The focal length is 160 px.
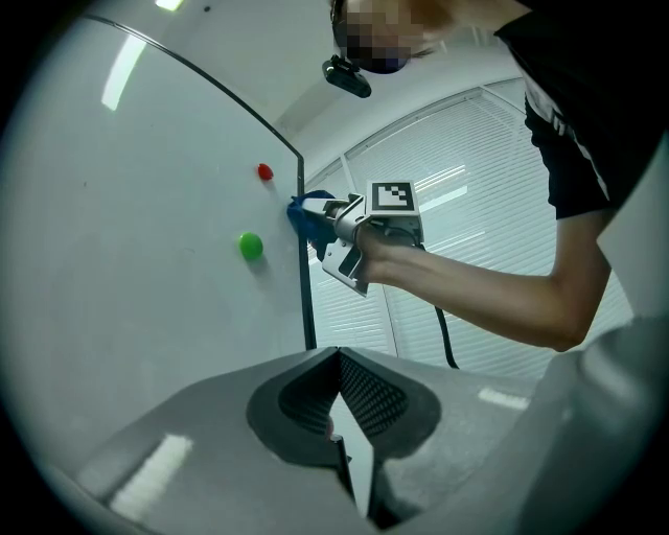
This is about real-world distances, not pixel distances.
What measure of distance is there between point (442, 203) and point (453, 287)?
0.602 m

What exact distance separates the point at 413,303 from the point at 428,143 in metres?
0.829

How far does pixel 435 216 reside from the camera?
0.587 meters

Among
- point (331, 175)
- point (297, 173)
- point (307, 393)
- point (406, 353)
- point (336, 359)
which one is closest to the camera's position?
point (307, 393)

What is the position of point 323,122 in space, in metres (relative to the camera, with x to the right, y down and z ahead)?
(-0.124, -1.496, 1.286)

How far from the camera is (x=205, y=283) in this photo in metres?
0.113

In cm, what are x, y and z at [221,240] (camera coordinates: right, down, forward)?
(-11.3, -2.6, 13.6)

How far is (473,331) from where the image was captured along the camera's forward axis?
42.5 cm

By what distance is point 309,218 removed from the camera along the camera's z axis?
245 mm

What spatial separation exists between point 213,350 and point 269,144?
331 millimetres

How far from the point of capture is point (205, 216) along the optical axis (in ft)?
0.412

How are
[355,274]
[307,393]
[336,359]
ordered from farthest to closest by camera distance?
[355,274] > [336,359] > [307,393]

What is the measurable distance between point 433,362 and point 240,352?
2.098 feet

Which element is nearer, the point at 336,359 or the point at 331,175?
the point at 336,359

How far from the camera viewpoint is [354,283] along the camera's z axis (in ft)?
0.692

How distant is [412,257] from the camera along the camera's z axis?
0.617 ft

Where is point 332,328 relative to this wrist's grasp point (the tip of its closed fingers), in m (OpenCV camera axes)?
(-0.021, 0.260, 0.665)

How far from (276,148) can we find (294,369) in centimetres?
35.2

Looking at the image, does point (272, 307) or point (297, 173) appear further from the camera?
point (297, 173)

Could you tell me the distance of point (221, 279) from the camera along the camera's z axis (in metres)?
0.126

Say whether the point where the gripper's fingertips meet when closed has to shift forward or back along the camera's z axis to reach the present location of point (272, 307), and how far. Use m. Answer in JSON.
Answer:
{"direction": "forward", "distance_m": 0.055}

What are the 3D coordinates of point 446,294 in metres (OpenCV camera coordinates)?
(0.134, 0.032, 0.166)

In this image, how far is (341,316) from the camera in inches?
29.90

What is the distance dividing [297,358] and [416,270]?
16.8 cm

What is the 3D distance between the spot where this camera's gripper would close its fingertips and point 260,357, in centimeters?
9.1

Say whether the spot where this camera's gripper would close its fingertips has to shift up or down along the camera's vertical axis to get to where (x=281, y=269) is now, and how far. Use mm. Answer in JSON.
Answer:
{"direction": "up", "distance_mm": 51}

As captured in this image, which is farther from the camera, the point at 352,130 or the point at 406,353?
the point at 352,130
